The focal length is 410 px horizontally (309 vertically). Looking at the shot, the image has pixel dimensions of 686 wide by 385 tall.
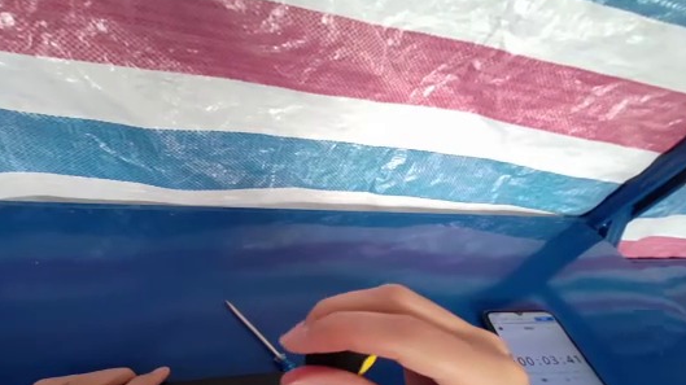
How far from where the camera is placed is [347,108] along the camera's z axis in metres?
0.429

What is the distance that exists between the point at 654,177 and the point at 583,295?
24.6 centimetres

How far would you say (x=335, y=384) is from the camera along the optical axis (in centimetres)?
12.2

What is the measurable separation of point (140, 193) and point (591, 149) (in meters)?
0.491

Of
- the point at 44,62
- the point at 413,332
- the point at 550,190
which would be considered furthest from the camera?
the point at 550,190

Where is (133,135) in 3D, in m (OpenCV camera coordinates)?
(-0.181, -0.063, 0.361)

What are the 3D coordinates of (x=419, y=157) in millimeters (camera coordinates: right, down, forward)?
(83, -46, 495)

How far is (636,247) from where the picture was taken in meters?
0.734

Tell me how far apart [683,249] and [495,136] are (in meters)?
0.605

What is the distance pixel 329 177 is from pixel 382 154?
0.065 metres

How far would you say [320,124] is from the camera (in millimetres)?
432

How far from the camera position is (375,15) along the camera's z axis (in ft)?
1.266

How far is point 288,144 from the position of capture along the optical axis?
433mm

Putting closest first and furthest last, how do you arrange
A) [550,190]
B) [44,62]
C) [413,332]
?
[413,332]
[44,62]
[550,190]

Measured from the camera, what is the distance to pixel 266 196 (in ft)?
1.487

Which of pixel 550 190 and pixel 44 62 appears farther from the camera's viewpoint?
pixel 550 190

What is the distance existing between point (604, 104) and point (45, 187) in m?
0.556

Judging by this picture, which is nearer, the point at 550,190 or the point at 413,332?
the point at 413,332

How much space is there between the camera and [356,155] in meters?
0.468

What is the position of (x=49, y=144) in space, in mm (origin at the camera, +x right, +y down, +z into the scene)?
(-253, -54, 351)

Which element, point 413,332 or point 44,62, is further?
point 44,62

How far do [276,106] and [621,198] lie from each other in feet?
1.493

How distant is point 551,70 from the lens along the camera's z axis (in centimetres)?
44.6
